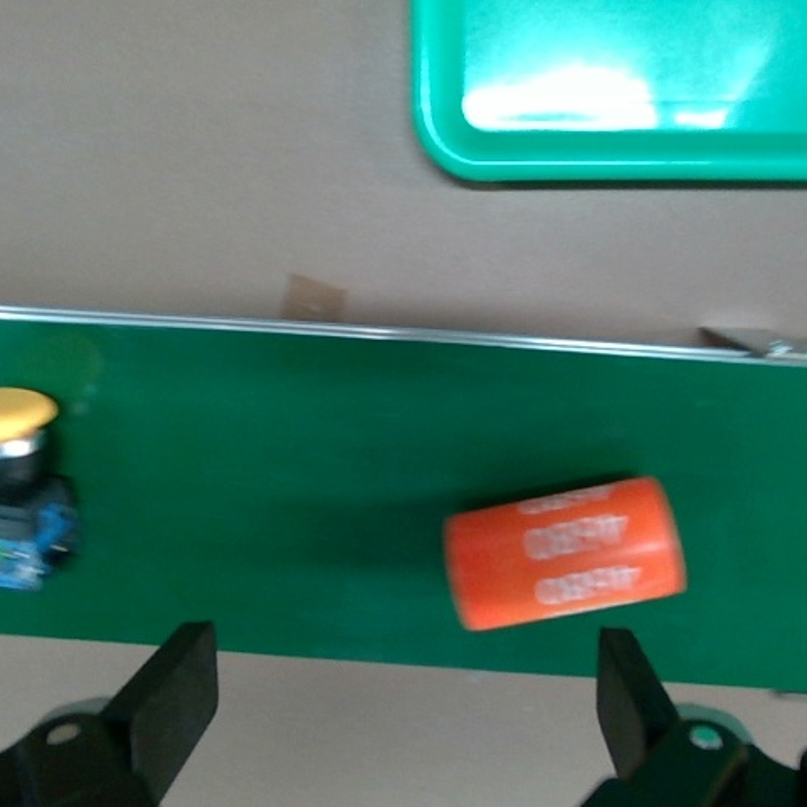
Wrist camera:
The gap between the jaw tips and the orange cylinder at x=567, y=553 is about 9.0 cm.
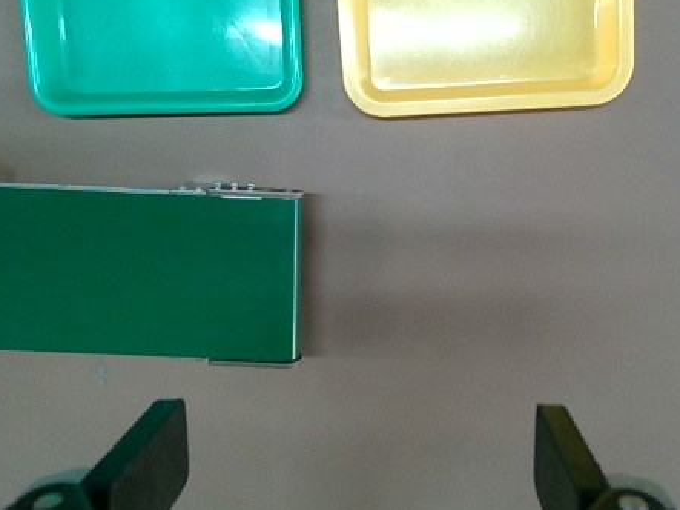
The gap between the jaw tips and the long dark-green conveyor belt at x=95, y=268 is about 44.4 cm.
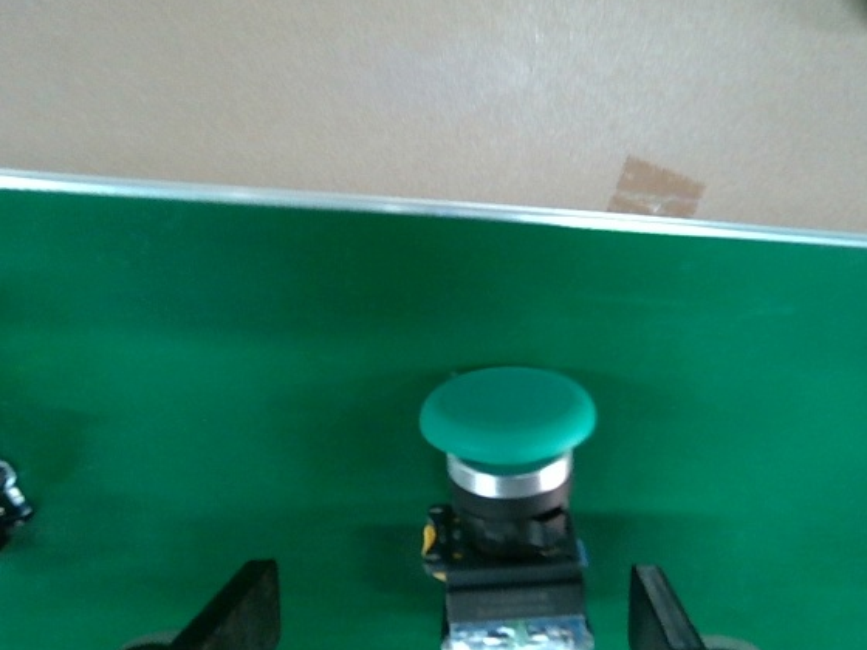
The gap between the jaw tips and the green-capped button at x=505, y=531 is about 3.3 cm.
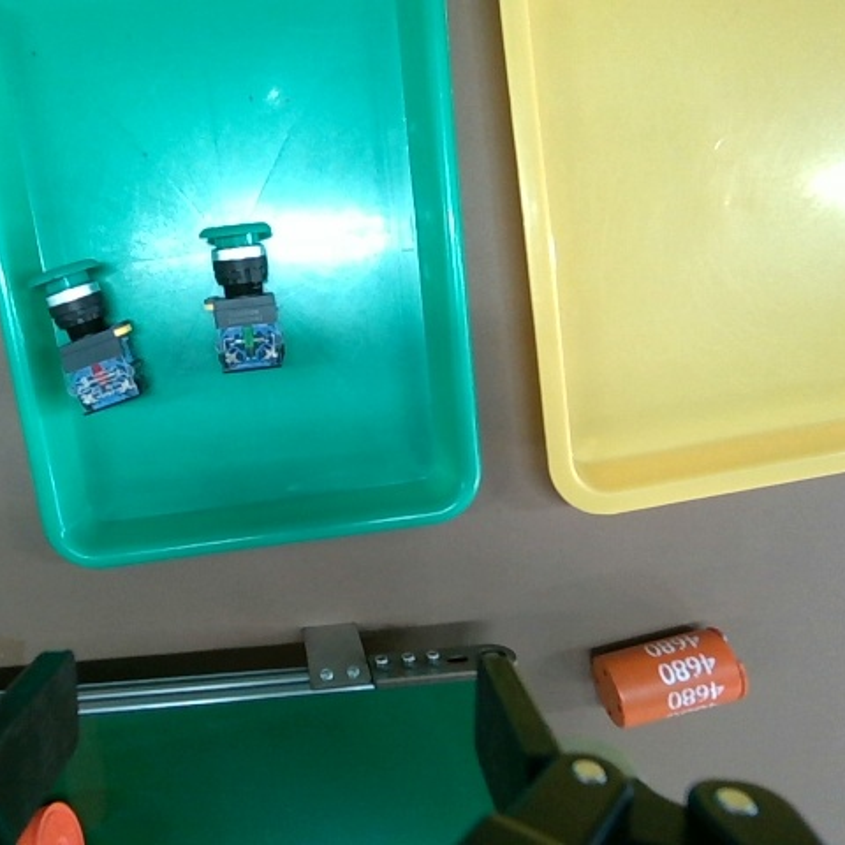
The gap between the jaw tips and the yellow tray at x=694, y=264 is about 36.4 cm.
